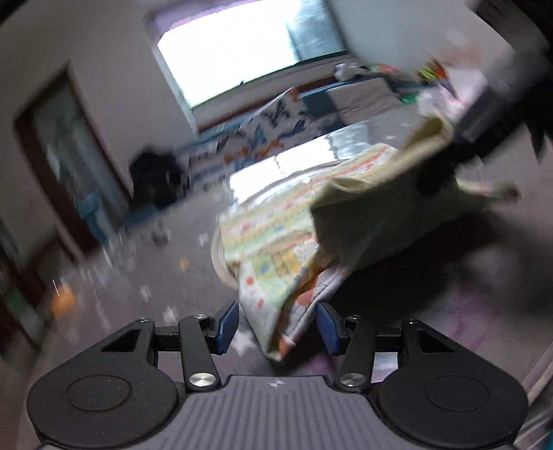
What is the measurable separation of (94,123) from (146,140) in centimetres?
57.3

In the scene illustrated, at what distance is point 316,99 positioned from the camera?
1.967m

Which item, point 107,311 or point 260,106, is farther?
point 260,106

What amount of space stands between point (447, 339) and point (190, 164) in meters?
2.049

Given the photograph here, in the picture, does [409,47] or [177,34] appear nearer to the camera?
[409,47]

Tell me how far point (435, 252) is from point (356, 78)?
249.8cm

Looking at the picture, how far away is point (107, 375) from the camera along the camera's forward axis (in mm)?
51

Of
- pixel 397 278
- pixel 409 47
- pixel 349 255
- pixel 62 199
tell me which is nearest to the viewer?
pixel 349 255

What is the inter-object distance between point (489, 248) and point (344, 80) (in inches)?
97.35

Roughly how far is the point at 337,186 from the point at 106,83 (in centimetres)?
248.2

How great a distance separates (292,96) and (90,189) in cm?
364.0

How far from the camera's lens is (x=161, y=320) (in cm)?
27.8

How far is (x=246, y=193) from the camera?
515 millimetres

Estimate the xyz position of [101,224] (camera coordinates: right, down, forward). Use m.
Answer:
(-2.521, -0.263, 2.994)

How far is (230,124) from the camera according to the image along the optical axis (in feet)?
6.389

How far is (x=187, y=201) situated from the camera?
0.647 m

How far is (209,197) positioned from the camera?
23.35 inches

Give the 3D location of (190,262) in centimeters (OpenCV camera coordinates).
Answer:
(-13.1, 2.9, 36.7)

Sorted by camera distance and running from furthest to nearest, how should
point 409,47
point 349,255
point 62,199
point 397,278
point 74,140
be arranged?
point 74,140 → point 62,199 → point 409,47 → point 397,278 → point 349,255

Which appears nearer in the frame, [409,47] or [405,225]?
[405,225]

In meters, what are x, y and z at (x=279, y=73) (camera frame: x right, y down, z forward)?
(0.015, -1.931, 2.446)

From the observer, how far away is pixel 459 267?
0.590ft

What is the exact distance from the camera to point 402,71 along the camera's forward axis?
196.7 cm
